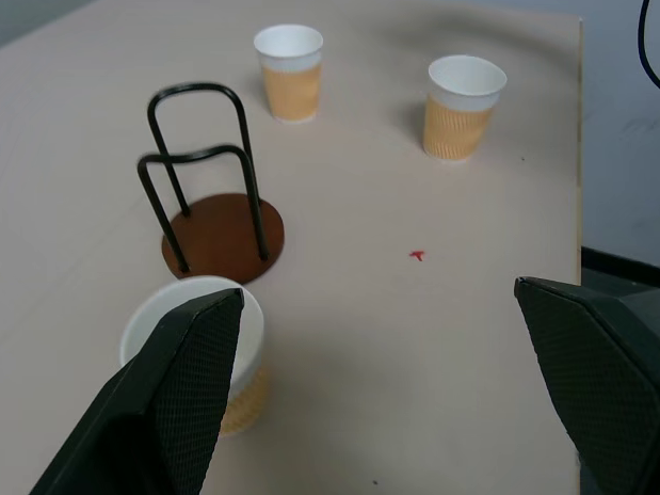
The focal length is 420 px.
Operator: What is the distance between the camera and the point at (x=349, y=328) in m?
Robot: 0.301 m
Operator: Depth of the point at (x=150, y=265) from the viewer in m?
Robot: 0.336 m
Operator: How far is the point at (x=248, y=177) from me, looking through this camera in m?
Robot: 0.297 m
Operator: what depth is the point at (x=365, y=345) at
[m]
Robot: 0.292 m
Operator: What is the distance between the camera and the point at (x=227, y=325) in m?
Robot: 0.094 m
Operator: What is the direct line distance between the point at (x=386, y=104) and the point at (x=227, y=325) in m?
Robot: 0.431 m
Operator: how far is it the point at (x=150, y=265) to the point at (x=248, y=177)
[m]
Robot: 0.114 m
